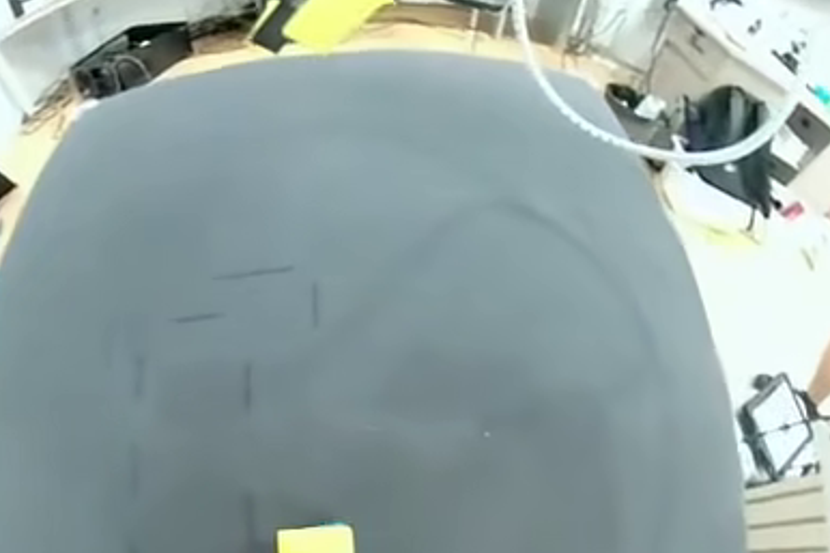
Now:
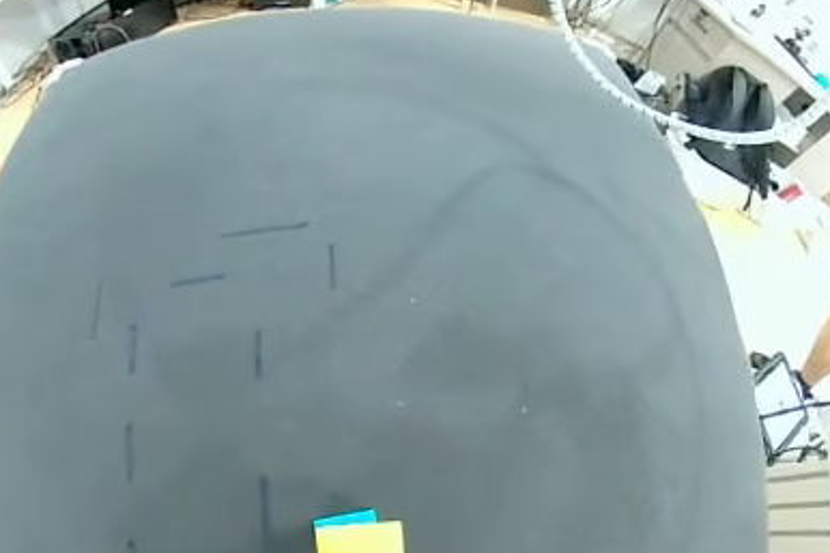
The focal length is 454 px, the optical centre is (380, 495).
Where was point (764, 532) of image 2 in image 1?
[744, 548]
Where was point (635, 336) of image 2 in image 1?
[605, 360]
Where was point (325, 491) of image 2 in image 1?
[306, 507]
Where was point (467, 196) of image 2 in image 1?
[444, 234]
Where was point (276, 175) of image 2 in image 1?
[268, 218]
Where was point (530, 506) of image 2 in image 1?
[499, 523]
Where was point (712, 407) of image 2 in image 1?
[686, 426]
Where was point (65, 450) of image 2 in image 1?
[75, 468]
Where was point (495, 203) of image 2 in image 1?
[471, 239]
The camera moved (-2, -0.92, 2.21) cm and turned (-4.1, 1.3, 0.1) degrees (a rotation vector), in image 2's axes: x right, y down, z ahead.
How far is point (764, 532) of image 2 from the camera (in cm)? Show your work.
Match in image 1: (744, 548)
Lens distortion: too large to triangulate
Depth ≈ 27.1 cm
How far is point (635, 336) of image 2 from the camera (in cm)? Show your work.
Match in image 1: (605, 360)
Lens distortion: too large to triangulate
Depth ≈ 27.0 cm
